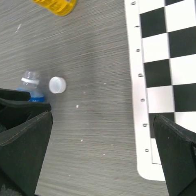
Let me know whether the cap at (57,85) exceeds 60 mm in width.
No
